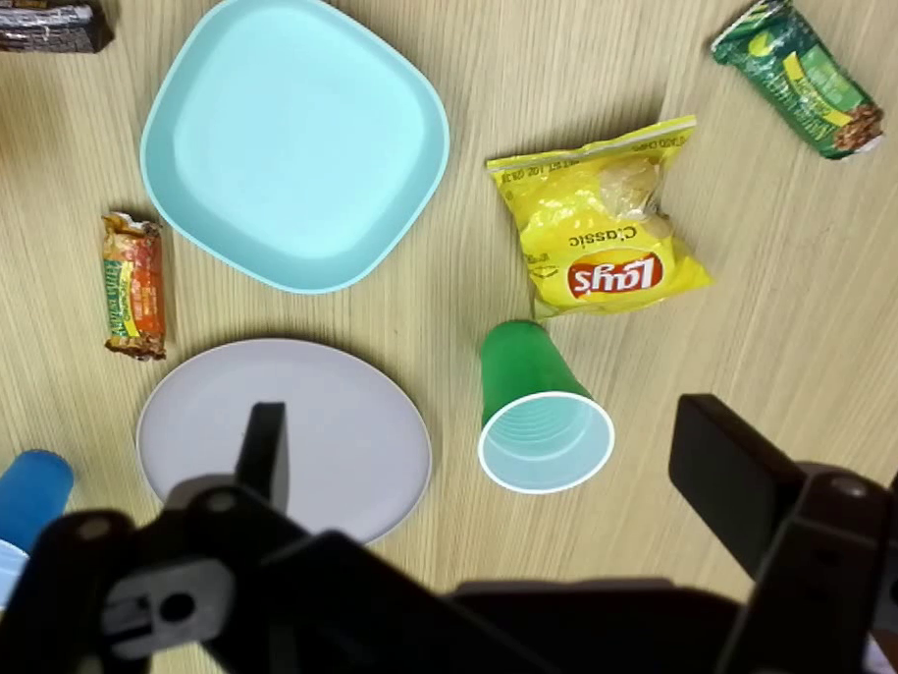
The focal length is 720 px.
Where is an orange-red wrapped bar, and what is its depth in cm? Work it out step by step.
Pixel: (135, 288)
Edge pixels: (105, 287), (164, 284)
Size in pixels = sqrt((164 - 105)**2 + (287 - 284)**2) = 59 px
Real size ~ 4.3 cm
Distance = focal length * real size / size in pixels = 720 * 4.3 / 59 = 52.5 cm
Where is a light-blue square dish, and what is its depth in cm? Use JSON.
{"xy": [300, 147], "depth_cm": 50.2}
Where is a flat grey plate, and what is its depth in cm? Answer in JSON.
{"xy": [340, 423], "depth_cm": 63.5}
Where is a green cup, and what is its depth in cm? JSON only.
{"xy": [521, 365], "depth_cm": 52.4}
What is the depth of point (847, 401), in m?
0.605
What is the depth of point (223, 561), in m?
0.106
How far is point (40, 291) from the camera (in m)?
0.574
